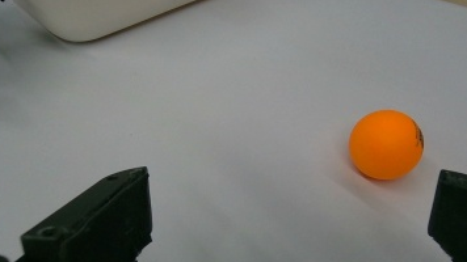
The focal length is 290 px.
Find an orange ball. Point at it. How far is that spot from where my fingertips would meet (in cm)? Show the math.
Where the fingertips would meet: at (283, 171), depth ≈ 11.2 cm
Orange ball: at (385, 136), depth ≈ 15.2 cm
Forward = object depth - fingertip depth = 15.2 - 11.2 = 4.0 cm
Right of the fingertips ≈ 5.7 cm
Down from the fingertips ≈ -1.6 cm
Total distance = √(forward² + right² + down²) = √(4.0² + 5.7² + (-1.6)²) = 7.1 cm
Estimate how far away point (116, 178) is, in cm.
7.0
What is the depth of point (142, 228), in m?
0.070
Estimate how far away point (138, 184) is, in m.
0.070
